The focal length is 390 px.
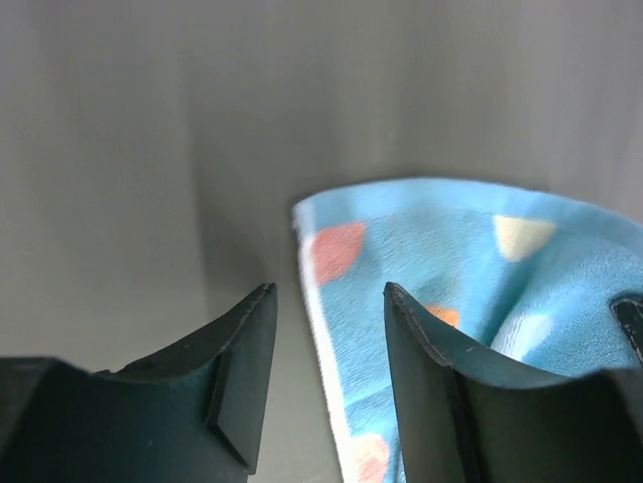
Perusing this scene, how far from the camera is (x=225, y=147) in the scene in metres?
0.128

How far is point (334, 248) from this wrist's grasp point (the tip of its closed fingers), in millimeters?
18

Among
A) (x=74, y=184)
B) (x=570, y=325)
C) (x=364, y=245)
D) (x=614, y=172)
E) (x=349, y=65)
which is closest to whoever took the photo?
(x=74, y=184)

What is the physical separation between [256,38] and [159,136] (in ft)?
0.141

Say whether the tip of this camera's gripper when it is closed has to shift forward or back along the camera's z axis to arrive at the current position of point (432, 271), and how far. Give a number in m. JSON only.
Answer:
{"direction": "forward", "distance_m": 0.033}

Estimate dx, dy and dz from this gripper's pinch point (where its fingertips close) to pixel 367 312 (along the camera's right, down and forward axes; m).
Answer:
(0.017, 0.012, 0.024)

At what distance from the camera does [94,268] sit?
0.402 feet

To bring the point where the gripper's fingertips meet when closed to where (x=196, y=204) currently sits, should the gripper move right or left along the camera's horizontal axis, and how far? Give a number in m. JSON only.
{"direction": "left", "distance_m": 0.044}

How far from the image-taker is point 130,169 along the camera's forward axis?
0.389ft

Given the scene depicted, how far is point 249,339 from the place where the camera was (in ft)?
0.331

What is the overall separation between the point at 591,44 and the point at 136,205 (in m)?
0.211

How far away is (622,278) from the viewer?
0.178 metres

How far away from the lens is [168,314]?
0.450 ft

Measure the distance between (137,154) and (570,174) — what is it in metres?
0.206

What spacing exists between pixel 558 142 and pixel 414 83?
94 millimetres

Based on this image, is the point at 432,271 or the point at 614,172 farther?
the point at 614,172

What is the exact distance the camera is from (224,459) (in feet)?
0.264

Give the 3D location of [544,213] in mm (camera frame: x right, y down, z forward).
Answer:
(109, -14, 196)

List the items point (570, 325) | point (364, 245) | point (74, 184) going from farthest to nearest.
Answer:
point (570, 325) > point (364, 245) > point (74, 184)

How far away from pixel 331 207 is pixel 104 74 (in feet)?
0.273

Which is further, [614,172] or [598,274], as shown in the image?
[614,172]

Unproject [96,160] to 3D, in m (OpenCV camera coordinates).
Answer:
(-0.067, -0.024, 0.114)

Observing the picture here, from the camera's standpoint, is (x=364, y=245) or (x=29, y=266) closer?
(x=29, y=266)

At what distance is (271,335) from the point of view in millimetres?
136

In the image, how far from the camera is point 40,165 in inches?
4.28

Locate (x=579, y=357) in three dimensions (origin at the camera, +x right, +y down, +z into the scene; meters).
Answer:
(0.121, 0.055, 0.186)
